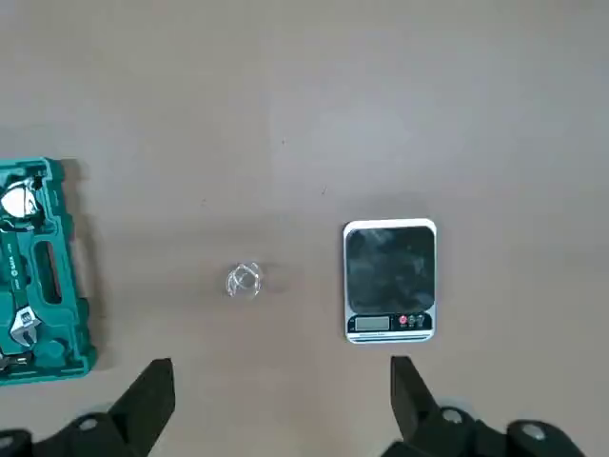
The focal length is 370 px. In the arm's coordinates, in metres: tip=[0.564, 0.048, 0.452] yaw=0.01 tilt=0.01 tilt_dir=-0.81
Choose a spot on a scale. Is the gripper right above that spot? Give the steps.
Scale: at (387, 254)
Going straight down, the gripper lands at: (299, 230)
Gap right in the image ≈ 0.137 m
Gap up in the image ≈ -0.035 m
Image right, in the arm's axes = (cos(yaw), sin(yaw)) = (cos(0.01), sin(0.01)) = (1.000, 0.010)
Image up, in the arm's axes = (-sin(yaw), cos(yaw)) = (-0.010, 1.000)
Move = gap right · image right + gap up · image up = 0.137 · (1.000, 0.010) + (-0.035) · (-0.010, 1.000) = (0.137, -0.034) m
New position = tip + move = (0.564, 0.048) + (0.137, -0.034) = (0.701, 0.014) m
Length of the move = √(0.137² + (-0.034)²) = 0.141 m
Lined up (within 0.02 m)? 0.141 ≥ 0.02, so no
